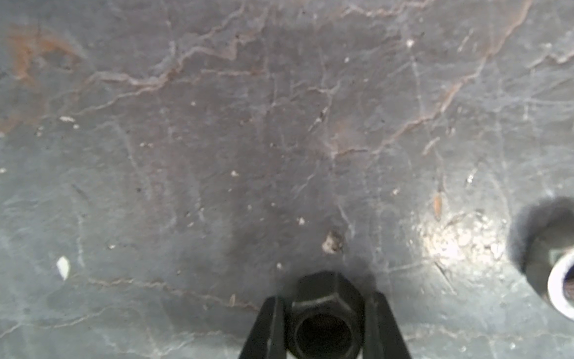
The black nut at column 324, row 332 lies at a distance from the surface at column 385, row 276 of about 0.022 meters.
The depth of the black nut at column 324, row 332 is 0.098 meters.
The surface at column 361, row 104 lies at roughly 0.082 meters from the camera.
